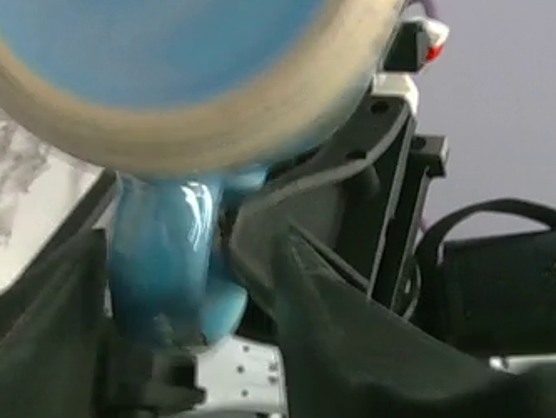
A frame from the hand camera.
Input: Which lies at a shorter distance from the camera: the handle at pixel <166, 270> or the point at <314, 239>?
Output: the handle at pixel <166, 270>
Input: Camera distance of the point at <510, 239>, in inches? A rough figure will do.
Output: 12 in
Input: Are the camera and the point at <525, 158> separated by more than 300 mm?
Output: yes
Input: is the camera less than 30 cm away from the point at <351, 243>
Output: yes
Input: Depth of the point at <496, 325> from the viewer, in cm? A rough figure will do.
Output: 30 cm
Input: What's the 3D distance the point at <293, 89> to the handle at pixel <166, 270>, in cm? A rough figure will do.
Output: 5 cm
